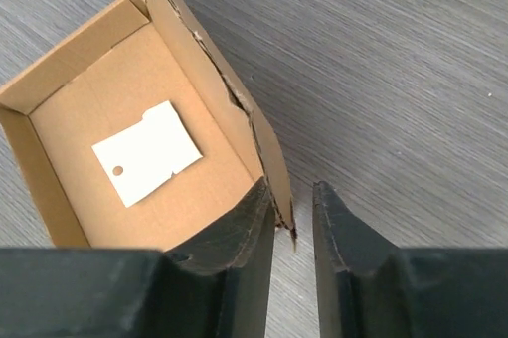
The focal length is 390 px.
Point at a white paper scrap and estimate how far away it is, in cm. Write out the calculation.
Location: (145, 151)
Edge pixels: (110, 177), (185, 128)
Apparent span = √((185 - 110)² + (177 - 128)²) = 90 px
True span ≈ 6.8 cm
Depth = focal length × true span / apparent span = 390 × 6.8 / 90 = 29.5 cm
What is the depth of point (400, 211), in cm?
25.0
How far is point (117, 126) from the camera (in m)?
0.29
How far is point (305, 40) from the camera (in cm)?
28.5
